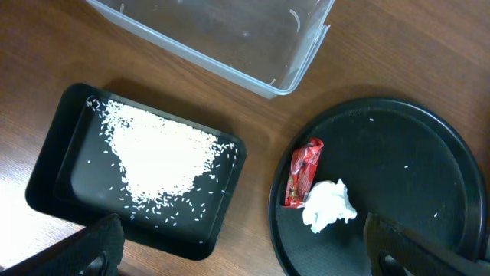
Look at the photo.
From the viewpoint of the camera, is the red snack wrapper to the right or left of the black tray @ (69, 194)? right
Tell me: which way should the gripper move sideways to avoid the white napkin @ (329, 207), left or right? left
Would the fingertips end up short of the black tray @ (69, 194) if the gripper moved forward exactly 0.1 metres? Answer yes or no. Yes
